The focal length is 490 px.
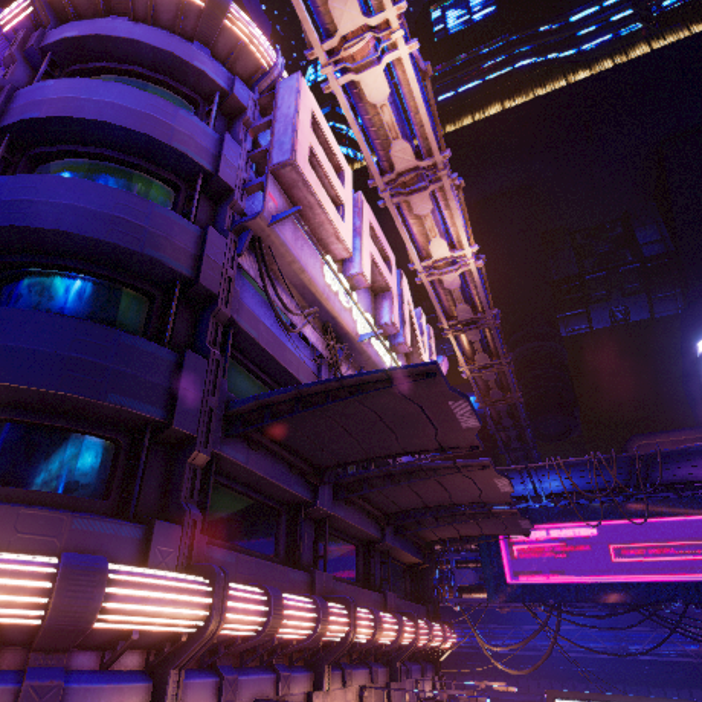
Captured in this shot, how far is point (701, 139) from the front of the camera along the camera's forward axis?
71.7 metres

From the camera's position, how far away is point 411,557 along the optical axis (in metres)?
18.8

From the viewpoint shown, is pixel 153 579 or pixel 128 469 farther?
pixel 128 469

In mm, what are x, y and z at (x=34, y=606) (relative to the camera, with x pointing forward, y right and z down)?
(5057, -3595, 2903)

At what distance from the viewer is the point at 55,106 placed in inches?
387

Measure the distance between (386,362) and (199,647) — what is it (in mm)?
11479

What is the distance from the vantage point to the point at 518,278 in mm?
80450

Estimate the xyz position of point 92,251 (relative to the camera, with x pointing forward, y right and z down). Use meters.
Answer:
(8.52, -4.66, -1.77)

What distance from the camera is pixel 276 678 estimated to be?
8.98 m

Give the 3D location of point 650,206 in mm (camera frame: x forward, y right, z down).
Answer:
(81063, 45522, -21703)

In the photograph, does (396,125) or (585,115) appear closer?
(396,125)

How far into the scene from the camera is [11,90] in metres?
10.4

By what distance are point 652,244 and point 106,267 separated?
85560 mm

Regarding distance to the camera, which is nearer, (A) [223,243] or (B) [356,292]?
(A) [223,243]

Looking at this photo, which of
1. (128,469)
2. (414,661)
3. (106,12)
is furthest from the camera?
(414,661)

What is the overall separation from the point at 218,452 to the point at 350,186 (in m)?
9.26

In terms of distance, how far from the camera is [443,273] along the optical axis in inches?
913

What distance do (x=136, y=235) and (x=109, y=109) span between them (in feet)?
10.6

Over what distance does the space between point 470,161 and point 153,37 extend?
73845 millimetres

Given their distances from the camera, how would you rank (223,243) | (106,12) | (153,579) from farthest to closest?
(106,12) → (223,243) → (153,579)

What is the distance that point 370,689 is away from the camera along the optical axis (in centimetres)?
1269

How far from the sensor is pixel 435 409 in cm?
939

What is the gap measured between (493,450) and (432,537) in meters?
46.9
